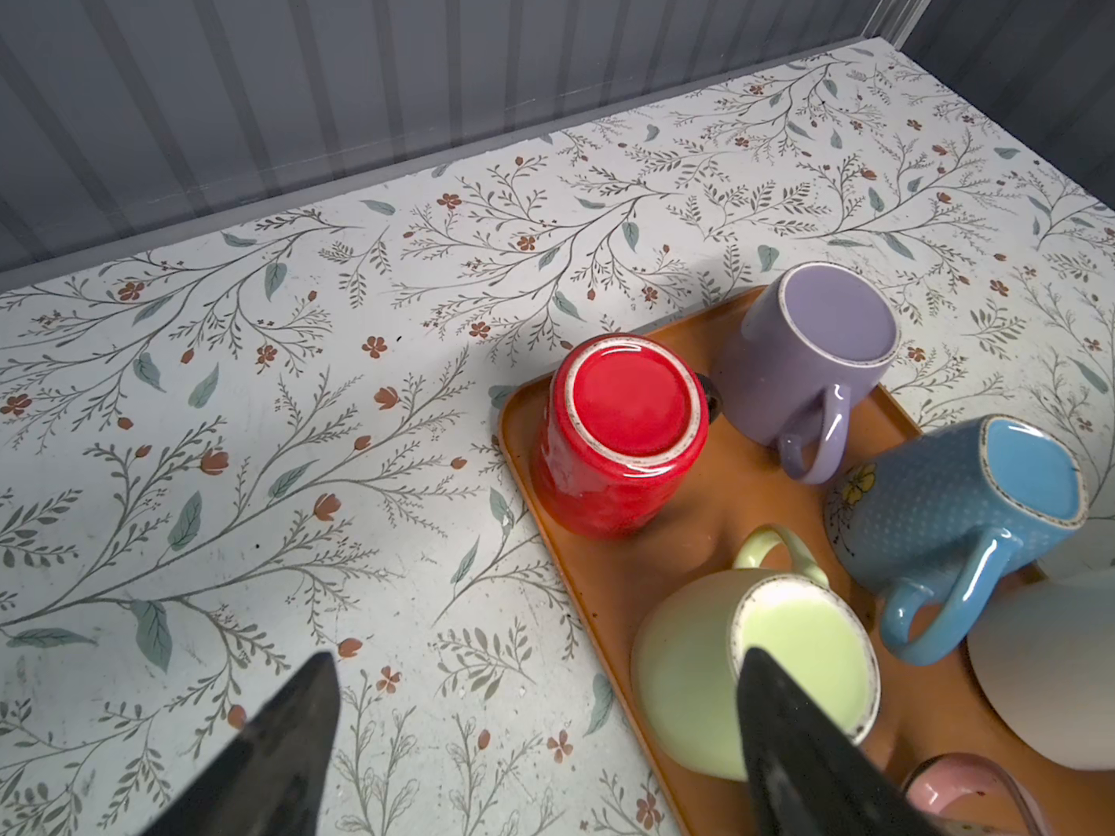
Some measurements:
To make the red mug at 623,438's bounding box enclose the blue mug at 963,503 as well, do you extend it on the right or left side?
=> right
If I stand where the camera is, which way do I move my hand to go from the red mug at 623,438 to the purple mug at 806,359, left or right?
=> right
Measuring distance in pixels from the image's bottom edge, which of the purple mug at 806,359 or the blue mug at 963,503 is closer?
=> the blue mug
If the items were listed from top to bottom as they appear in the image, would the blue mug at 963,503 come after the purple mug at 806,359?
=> yes
